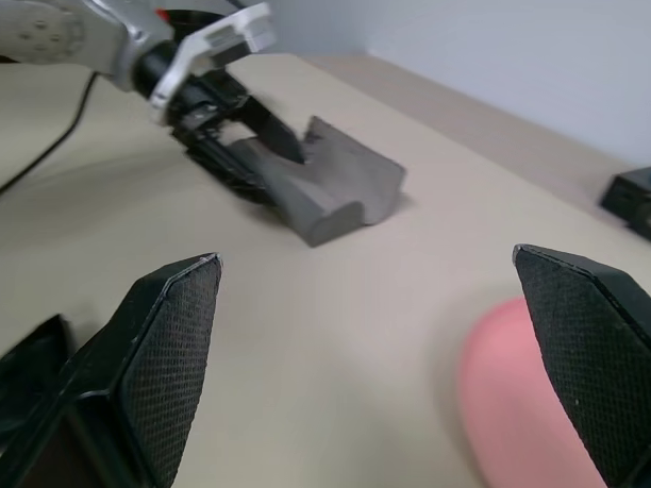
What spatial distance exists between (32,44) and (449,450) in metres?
0.36

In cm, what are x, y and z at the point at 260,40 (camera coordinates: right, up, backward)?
(-4.6, 14.5, -29.7)

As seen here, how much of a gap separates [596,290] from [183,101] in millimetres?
313

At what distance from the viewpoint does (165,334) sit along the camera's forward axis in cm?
6.9

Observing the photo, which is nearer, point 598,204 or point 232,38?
point 232,38

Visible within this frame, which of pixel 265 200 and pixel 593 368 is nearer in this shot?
pixel 593 368

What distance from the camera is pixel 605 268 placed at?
0.245 feet

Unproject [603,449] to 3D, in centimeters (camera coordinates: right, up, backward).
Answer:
(4.6, -3.4, -6.9)

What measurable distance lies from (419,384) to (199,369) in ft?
0.61

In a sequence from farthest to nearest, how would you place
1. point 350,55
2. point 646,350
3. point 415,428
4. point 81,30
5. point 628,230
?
point 350,55 > point 628,230 > point 81,30 > point 415,428 > point 646,350

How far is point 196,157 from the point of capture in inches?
12.90

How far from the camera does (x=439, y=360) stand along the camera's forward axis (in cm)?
25.8

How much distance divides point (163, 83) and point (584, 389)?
12.73 inches

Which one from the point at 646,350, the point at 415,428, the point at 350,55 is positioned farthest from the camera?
the point at 350,55

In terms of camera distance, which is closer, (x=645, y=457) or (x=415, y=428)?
(x=645, y=457)

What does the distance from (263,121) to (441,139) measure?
10.68 inches

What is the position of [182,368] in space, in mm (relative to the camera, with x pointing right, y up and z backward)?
(-26, -22, -75)

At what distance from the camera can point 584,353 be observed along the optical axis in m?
0.07

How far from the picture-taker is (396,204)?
40.3 cm

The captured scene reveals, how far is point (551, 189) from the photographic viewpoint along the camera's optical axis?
0.48 m

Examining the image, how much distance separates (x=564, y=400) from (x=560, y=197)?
1.484 ft

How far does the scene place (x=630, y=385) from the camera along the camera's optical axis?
63 millimetres

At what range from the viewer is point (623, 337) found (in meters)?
0.06
